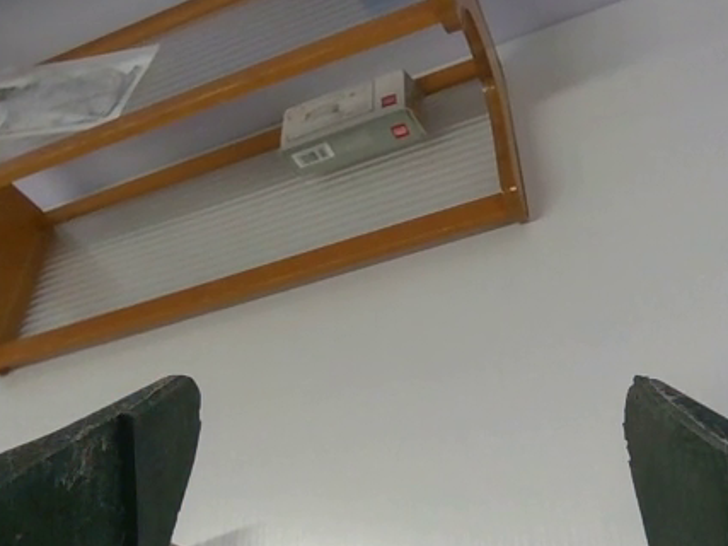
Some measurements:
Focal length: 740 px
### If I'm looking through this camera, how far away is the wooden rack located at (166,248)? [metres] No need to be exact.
Somewhere near 0.65 metres.

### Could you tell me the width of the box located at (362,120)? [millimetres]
It's about 58 millimetres across.

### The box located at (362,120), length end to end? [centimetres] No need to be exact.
Roughly 12 centimetres.

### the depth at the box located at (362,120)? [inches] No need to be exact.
Close to 23 inches.

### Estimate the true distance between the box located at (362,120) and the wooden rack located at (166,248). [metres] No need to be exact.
My estimate is 0.22 metres.

